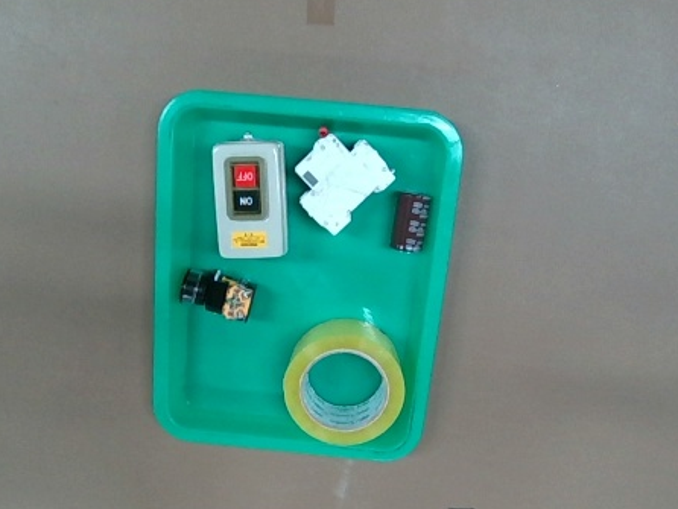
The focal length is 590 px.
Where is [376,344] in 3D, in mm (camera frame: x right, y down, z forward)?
(33, 81, 529)

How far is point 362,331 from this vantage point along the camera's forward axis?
0.541m

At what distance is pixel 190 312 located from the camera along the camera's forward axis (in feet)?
1.868

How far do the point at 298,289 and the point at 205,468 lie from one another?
22.1 centimetres

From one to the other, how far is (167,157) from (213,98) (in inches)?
2.53

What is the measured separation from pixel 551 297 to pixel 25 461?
570mm

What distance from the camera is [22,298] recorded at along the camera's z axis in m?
0.567

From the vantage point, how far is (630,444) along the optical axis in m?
0.592

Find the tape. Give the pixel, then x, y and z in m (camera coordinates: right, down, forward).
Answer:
[389,400], at (0.046, 0.134, 0.535)

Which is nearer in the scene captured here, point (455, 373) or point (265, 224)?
point (265, 224)

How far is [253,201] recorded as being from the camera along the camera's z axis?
0.498 m

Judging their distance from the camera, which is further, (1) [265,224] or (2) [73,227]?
(2) [73,227]

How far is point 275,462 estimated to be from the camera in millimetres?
601

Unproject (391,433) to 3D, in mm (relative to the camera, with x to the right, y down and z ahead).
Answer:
(52, 179, 578)

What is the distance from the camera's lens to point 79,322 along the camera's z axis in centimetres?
57.2

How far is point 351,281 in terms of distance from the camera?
1.849 ft

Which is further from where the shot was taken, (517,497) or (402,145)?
(517,497)
